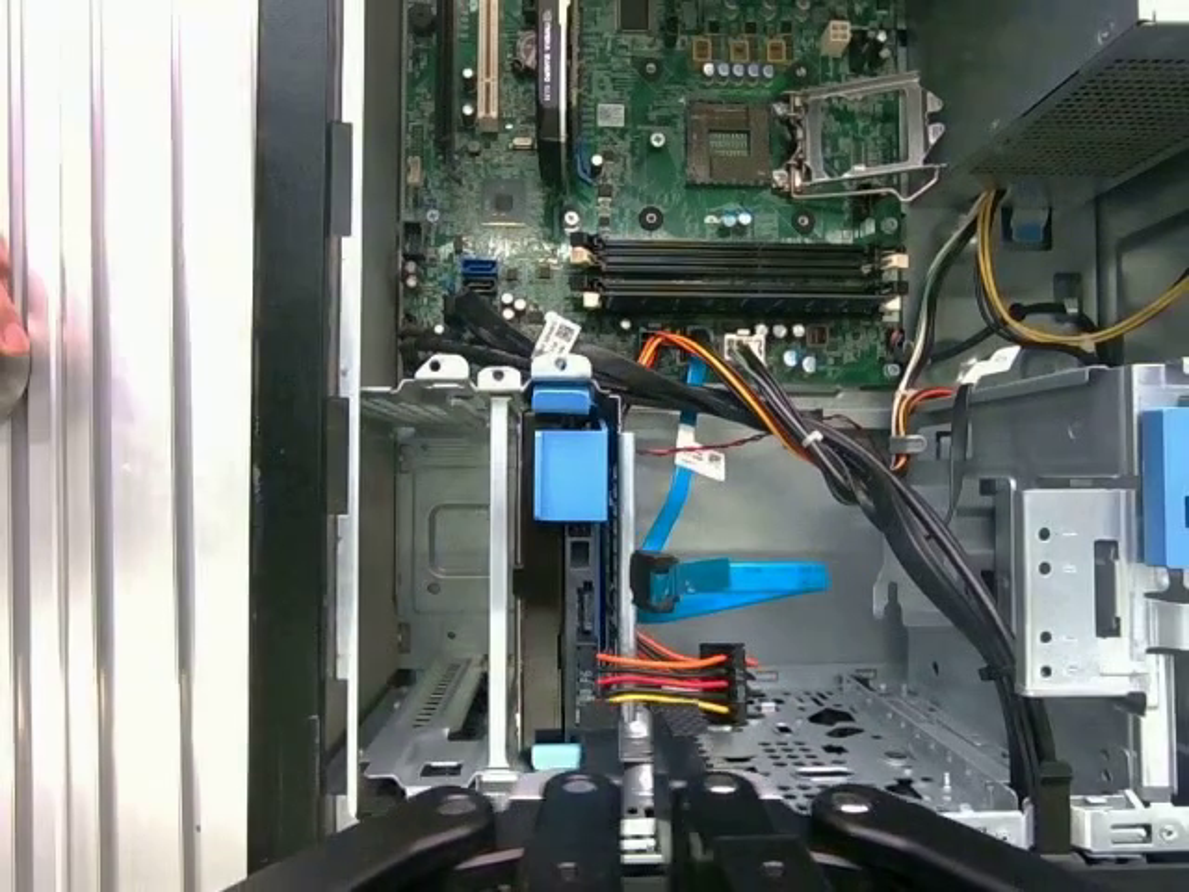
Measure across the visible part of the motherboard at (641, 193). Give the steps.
Real size ≈ 23.7 cm
Edges: (404, 193), (894, 193)
Apparent size = 894 − 404 = 490 px
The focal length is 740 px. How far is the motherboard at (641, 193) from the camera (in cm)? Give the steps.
Distance from the camera = focal length × real size / apparent size = 740 × 23.7 / 490 = 35.8 cm
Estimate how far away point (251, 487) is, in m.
0.193
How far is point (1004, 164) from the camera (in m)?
0.323
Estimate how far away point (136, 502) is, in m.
0.362
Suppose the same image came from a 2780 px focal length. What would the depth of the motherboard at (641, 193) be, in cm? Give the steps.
Distance from the camera = focal length × real size / apparent size = 2780 × 23.7 / 490 = 134.5 cm
